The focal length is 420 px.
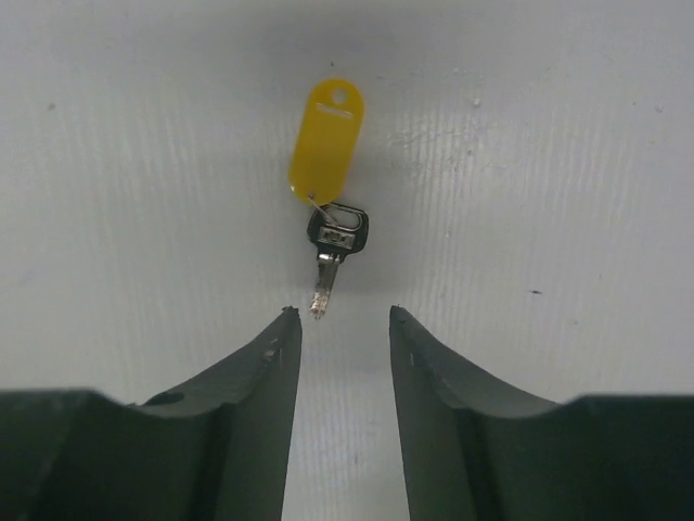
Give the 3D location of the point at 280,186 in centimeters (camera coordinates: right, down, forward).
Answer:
(-2.8, -3.3, 17.2)

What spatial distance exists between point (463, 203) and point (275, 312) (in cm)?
9.3

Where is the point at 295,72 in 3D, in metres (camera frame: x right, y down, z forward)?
(-0.020, -0.073, 0.159)

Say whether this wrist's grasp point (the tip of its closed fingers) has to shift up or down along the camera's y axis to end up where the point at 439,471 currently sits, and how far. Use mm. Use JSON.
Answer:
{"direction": "down", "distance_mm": 17}

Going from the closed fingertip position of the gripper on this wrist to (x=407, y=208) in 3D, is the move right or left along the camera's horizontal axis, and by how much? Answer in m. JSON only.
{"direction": "right", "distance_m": 0.026}

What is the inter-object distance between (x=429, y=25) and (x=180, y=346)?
6.72 inches

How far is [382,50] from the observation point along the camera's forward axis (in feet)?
0.513

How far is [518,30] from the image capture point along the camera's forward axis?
0.504 ft

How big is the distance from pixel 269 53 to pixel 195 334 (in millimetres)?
124

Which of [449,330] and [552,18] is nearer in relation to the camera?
[552,18]

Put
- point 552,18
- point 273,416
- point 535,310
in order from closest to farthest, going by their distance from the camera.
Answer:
point 273,416 < point 552,18 < point 535,310

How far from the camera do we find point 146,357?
19.8cm

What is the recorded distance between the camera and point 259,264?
7.19 inches

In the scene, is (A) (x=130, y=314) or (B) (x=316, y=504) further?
(B) (x=316, y=504)

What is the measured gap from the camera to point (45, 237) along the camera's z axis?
7.14 inches

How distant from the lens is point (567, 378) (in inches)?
7.71

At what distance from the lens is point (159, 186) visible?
173mm

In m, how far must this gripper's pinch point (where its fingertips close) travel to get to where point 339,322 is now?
0.041

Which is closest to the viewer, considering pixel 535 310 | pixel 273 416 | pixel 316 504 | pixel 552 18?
pixel 273 416

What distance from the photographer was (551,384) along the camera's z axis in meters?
0.197

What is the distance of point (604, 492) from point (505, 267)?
157 mm

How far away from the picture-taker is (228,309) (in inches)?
7.46

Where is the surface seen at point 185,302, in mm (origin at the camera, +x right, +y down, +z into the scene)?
(-73, 16, 189)

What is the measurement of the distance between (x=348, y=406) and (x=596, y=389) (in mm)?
117

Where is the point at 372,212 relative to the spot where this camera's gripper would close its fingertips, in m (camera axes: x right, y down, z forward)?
(0.011, -0.040, 0.025)

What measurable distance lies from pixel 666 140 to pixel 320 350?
16.6 centimetres

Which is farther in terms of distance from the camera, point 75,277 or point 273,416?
point 75,277
